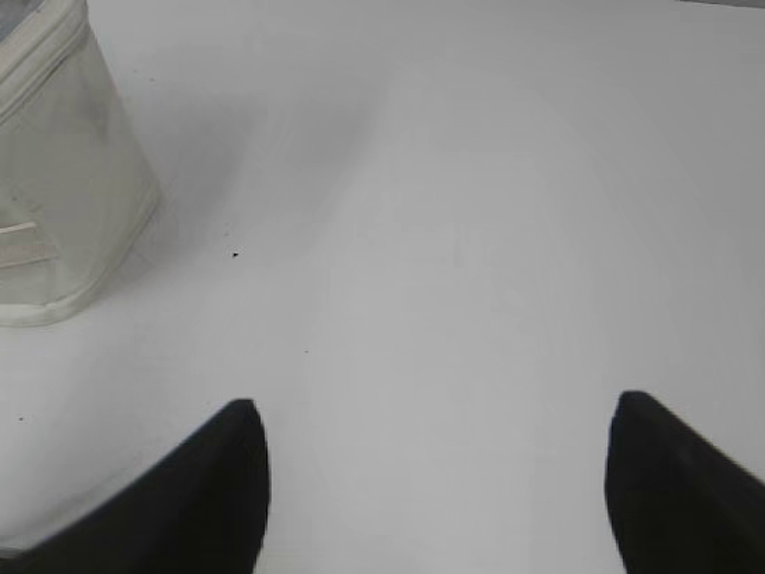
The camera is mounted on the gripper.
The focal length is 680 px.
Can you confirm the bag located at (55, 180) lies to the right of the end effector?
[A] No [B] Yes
A

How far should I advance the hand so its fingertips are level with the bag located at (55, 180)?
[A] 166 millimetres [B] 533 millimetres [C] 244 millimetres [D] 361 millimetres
C

